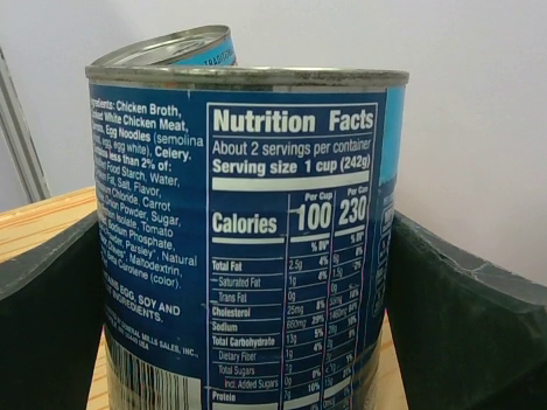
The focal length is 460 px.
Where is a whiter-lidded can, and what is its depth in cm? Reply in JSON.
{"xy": [245, 179], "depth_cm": 8.8}
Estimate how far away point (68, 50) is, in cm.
62.6
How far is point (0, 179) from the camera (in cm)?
80.1
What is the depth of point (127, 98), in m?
0.093
